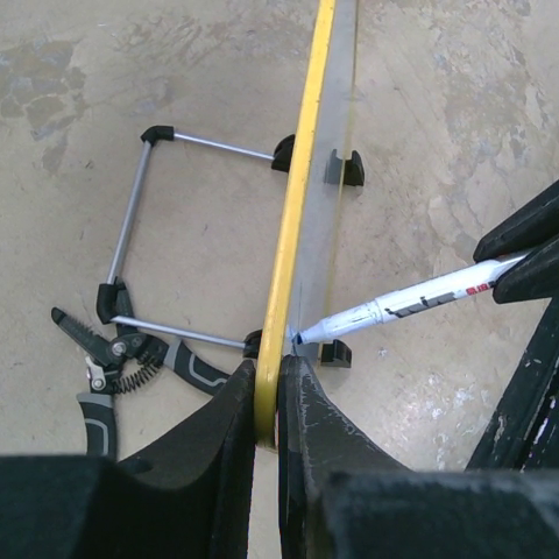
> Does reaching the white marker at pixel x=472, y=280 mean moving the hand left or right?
right
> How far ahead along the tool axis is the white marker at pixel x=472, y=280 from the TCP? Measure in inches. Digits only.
1.5
